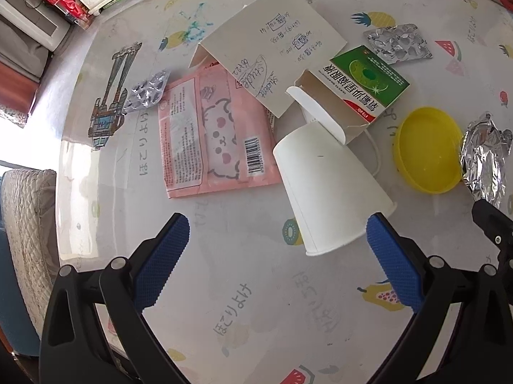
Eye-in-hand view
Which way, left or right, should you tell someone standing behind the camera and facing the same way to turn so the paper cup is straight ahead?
right

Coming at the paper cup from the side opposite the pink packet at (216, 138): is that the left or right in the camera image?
right

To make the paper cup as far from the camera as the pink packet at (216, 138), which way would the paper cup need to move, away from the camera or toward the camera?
away from the camera

